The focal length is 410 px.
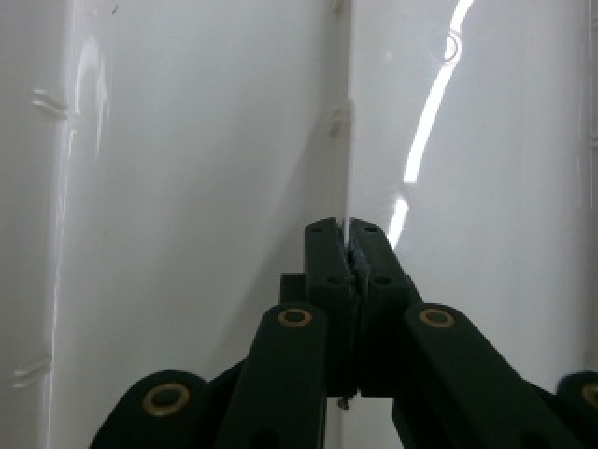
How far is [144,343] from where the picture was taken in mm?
175

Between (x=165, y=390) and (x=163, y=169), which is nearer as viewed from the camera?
(x=165, y=390)

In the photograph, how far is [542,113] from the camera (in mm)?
185

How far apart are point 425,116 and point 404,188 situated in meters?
0.034

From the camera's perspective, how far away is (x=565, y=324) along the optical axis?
0.183m

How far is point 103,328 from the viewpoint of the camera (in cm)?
17.4

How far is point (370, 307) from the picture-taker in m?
0.085

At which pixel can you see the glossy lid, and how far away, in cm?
[187,188], 17.9 cm

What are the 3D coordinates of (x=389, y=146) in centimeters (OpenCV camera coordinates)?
(4.1, -3.5, 18.1)

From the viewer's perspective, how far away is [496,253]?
0.182m

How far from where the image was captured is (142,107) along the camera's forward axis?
0.179 m

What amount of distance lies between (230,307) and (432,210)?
0.099 meters

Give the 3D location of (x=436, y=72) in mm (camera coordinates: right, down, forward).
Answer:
(63, -69, 183)

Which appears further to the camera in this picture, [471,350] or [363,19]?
[363,19]

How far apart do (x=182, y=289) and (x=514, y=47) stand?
0.613 ft

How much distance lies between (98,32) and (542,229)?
8.59 inches

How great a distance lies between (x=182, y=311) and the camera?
0.177m
